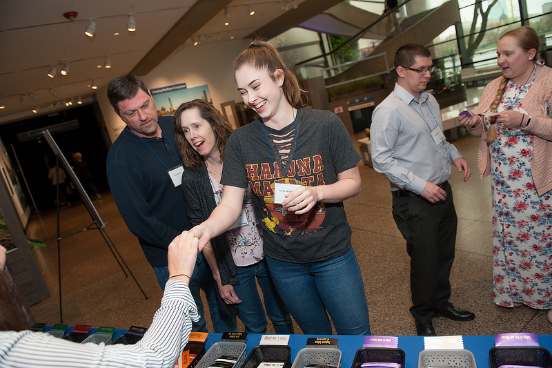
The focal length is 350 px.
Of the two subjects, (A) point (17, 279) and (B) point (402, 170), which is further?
(A) point (17, 279)

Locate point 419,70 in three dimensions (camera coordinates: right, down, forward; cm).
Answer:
(84, -67, 206)

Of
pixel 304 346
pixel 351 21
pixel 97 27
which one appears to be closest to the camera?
pixel 304 346

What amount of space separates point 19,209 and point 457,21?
43.5 ft

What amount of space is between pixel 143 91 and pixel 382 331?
210cm

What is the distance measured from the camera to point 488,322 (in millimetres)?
2186

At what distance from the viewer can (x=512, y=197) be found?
6.94 feet

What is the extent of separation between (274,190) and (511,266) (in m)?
1.81

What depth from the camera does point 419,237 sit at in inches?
82.0

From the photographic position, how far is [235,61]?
56.2 inches

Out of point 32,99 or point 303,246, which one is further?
point 32,99

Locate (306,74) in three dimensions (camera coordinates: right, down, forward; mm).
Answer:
(1000, -3550, 11445)

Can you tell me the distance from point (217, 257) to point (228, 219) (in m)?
0.47

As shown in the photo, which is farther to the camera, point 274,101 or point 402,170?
point 402,170

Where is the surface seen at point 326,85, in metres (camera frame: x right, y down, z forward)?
(1.49, -2.89, 10.30)

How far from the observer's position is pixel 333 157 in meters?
1.43

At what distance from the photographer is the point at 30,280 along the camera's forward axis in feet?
14.7

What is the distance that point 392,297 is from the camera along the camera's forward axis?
2.67 meters

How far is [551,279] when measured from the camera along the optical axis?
2098mm

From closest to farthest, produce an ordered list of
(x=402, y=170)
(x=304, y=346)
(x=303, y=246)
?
(x=304, y=346) < (x=303, y=246) < (x=402, y=170)

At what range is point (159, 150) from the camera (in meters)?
2.00

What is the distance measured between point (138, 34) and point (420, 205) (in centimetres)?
754

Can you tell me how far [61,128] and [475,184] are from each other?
16.0m
